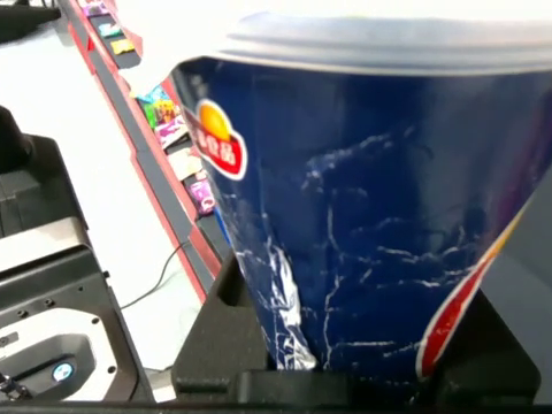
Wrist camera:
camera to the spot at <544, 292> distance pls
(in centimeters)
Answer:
27.8
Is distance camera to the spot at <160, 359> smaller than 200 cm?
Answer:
Yep
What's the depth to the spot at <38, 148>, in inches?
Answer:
19.9
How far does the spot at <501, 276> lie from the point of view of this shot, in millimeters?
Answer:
290
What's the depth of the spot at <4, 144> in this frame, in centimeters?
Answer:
45.8
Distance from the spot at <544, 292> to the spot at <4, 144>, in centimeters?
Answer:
57.5
